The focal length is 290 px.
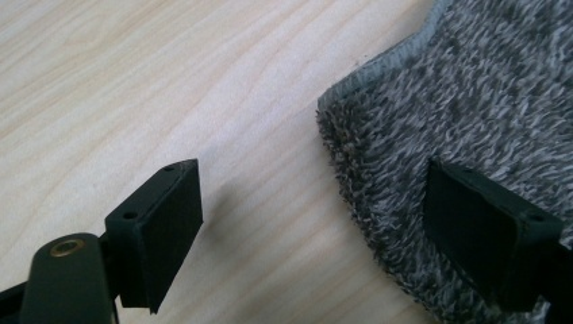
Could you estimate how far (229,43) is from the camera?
0.423 feet

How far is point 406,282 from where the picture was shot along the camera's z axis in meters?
0.086

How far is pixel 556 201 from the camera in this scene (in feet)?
0.301

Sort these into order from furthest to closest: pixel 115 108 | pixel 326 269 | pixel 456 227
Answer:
pixel 115 108 → pixel 326 269 → pixel 456 227

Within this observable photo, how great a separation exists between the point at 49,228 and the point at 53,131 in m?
0.041

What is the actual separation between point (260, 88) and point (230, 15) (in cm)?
4.0

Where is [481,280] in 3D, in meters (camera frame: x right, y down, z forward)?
(0.048, 0.029, 0.072)

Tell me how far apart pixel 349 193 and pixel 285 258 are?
3.5cm

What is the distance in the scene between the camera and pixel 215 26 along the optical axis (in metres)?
0.131

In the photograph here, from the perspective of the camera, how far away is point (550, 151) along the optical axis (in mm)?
94

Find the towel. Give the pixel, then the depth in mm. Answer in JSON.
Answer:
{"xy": [473, 101], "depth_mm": 98}

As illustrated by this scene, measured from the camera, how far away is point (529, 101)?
0.097 meters

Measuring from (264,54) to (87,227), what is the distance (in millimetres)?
100

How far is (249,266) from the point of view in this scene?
107 millimetres

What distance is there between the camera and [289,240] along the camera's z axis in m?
0.108

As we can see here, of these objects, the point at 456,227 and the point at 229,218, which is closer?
the point at 456,227

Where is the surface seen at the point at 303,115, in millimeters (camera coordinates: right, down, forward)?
(7, -19, 119)

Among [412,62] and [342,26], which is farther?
[342,26]
